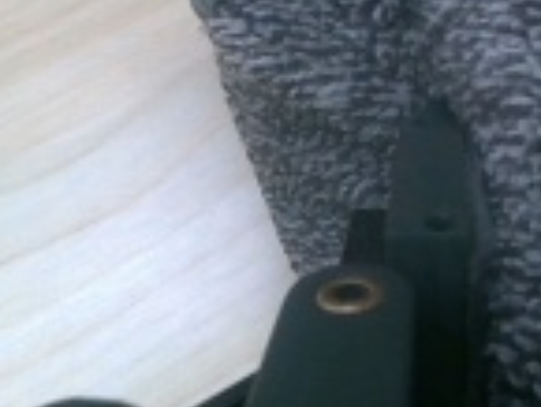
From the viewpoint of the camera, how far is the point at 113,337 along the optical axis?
0.150m

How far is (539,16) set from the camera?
79 millimetres

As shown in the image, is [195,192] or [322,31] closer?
[322,31]

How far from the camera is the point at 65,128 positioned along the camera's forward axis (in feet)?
0.517

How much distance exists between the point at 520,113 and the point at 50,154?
0.101m

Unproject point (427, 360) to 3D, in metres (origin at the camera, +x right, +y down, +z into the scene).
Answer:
(0.014, 0.014, 0.073)

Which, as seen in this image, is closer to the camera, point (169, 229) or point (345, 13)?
point (345, 13)

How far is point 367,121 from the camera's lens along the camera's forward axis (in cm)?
9.2

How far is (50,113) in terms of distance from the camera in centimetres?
15.8

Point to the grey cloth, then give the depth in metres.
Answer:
[494,61], 0.080 metres

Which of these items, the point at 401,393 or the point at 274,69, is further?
the point at 274,69

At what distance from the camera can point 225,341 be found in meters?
0.148

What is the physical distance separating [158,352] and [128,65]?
53mm

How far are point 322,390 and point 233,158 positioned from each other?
0.097 m

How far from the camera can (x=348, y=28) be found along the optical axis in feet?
0.292

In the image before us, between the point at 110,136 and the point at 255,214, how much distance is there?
30mm

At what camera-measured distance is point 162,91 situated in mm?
157

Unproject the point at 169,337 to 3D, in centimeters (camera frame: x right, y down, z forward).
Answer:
(-1.6, 2.3, 14.9)
